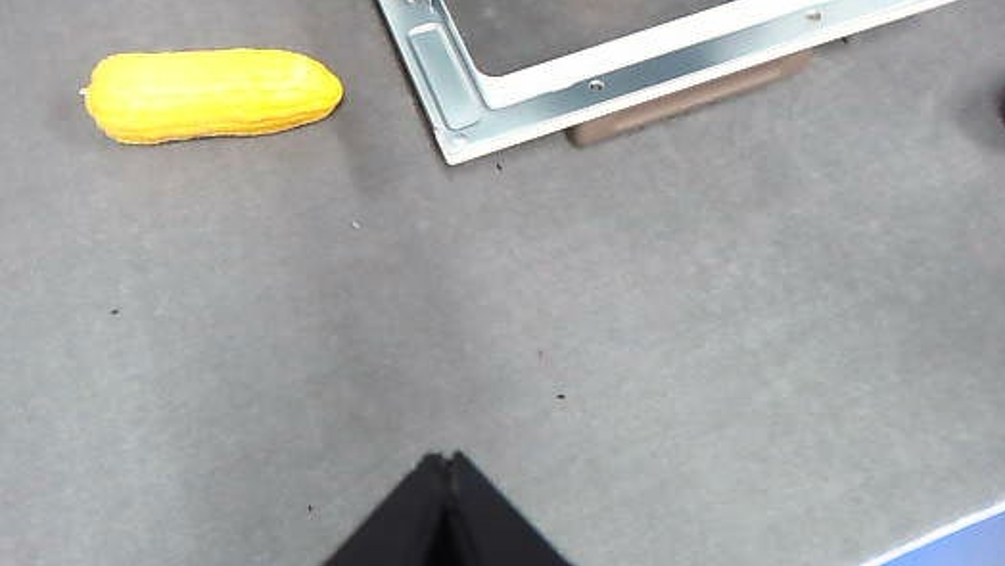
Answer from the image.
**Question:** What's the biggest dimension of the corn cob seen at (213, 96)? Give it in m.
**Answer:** 0.139 metres.

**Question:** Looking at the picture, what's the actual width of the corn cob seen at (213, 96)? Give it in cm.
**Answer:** 4.5 centimetres.

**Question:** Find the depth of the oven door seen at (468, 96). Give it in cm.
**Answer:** 43.9 centimetres.

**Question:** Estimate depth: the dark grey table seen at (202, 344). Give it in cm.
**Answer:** 44.5 centimetres.

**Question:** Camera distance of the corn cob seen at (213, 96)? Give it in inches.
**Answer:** 18.2 inches.

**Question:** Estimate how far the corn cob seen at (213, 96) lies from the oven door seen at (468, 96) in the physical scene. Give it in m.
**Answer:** 0.137 metres.

